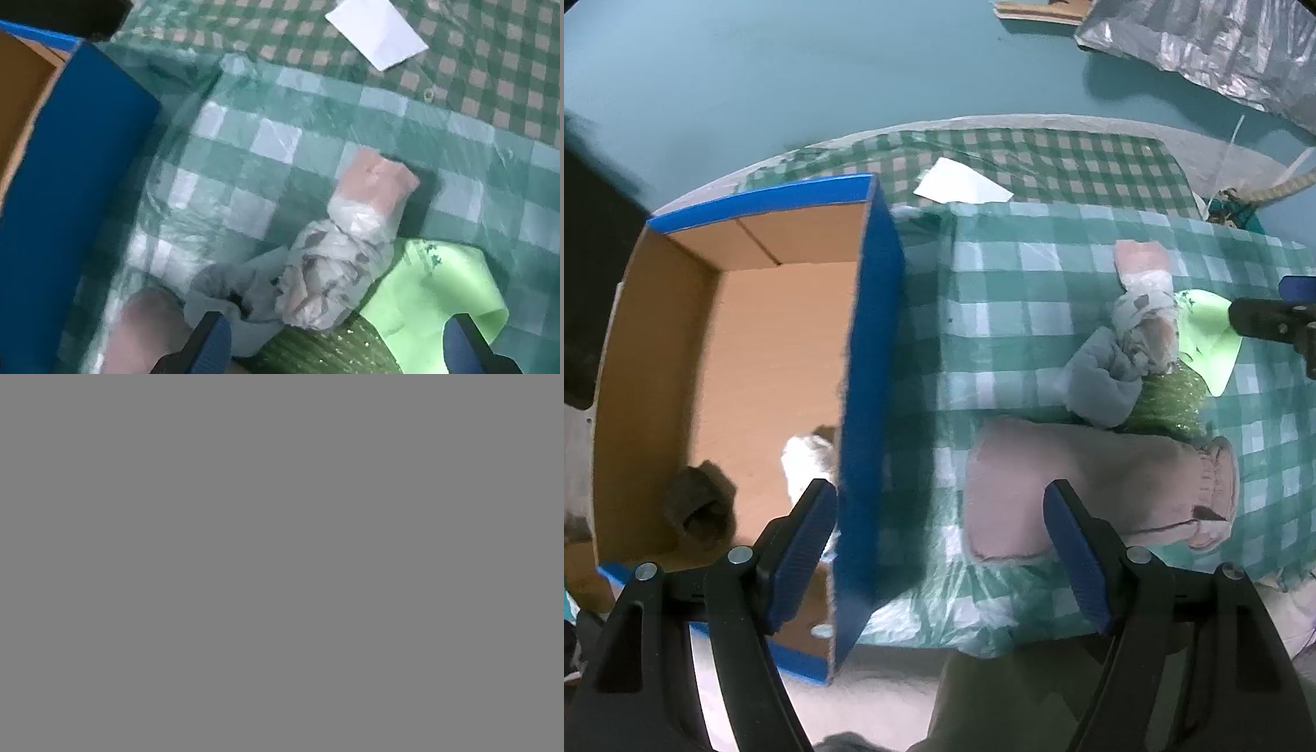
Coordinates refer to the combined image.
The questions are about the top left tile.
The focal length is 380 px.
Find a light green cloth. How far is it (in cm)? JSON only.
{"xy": [438, 298], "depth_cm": 22.5}
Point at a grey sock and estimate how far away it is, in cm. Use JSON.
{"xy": [235, 291], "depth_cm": 22.3}
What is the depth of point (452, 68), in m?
0.624
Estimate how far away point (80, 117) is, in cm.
21.9
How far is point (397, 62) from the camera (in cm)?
62.5
